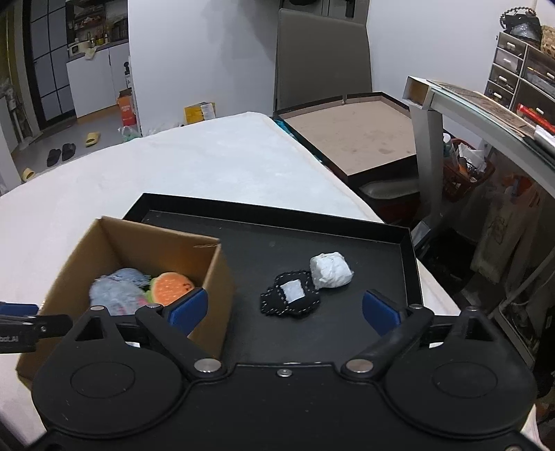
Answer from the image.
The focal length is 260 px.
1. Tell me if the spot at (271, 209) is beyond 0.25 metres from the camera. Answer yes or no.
Yes
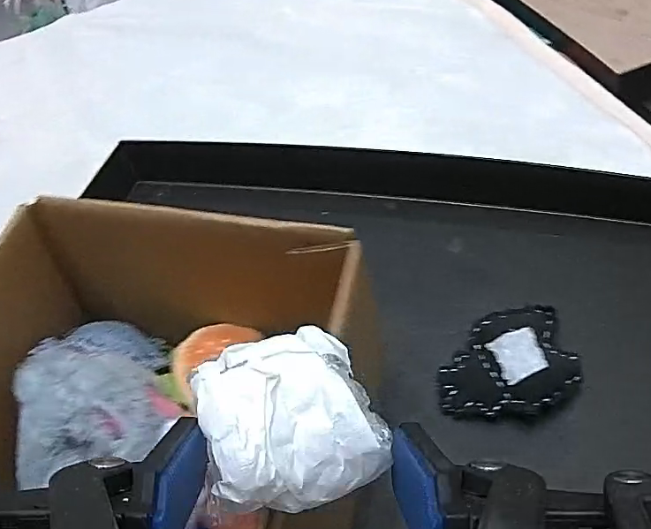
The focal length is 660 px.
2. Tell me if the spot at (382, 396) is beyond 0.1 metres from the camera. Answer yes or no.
Yes
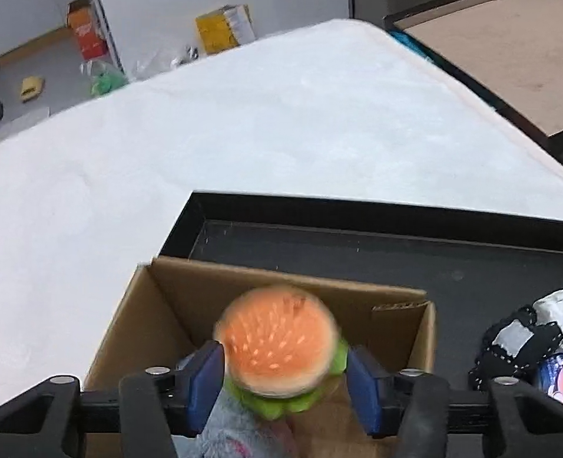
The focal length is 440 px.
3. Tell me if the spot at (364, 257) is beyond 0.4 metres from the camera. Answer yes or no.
No
